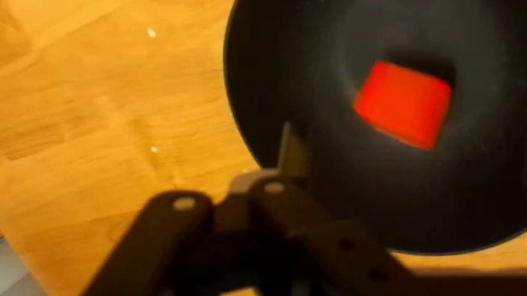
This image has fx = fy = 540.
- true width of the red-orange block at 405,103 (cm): 4.3
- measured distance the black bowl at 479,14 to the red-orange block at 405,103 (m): 0.064
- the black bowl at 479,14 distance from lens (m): 0.273
